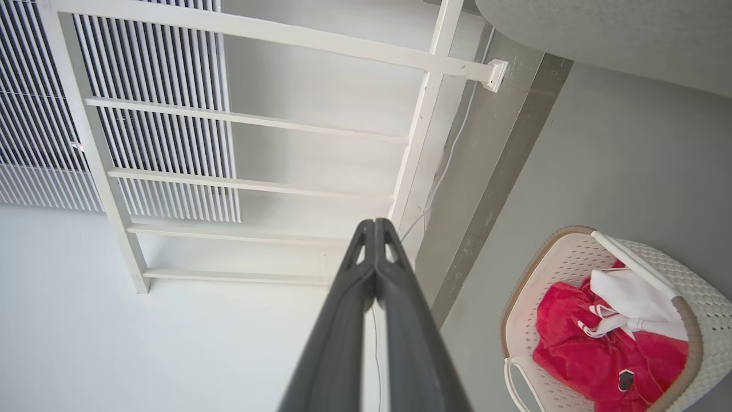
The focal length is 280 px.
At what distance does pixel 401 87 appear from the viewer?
954 mm

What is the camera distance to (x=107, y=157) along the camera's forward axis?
29.40 inches

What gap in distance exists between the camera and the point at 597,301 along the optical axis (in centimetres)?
39.8

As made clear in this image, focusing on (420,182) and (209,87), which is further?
(420,182)

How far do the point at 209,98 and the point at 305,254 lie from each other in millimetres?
637

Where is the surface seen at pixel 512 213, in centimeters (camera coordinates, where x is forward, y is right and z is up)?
(72.4, 38.1, -2.1)

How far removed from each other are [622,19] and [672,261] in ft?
1.132

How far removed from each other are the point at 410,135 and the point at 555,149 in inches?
13.83

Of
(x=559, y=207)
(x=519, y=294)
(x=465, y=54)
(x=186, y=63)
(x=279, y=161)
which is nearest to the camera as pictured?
(x=519, y=294)

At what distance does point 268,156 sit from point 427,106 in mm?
613

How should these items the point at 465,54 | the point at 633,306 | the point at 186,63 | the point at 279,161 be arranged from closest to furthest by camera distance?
1. the point at 633,306
2. the point at 186,63
3. the point at 465,54
4. the point at 279,161

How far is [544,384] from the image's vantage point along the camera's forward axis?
44.8cm

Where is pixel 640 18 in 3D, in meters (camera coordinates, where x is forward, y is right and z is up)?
(0.170, 0.178, 0.122)

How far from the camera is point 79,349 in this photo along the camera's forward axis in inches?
35.74

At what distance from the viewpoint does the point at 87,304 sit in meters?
0.943

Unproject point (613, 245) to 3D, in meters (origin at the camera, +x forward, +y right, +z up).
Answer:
(0.330, 0.301, -0.048)

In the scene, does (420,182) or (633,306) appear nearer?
(633,306)

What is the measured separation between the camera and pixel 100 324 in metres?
0.937

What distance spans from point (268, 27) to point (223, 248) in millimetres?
783

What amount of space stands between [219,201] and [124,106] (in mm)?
359

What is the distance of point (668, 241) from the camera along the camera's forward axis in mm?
378

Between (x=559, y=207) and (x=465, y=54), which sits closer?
(x=559, y=207)

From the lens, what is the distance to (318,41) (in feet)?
2.094
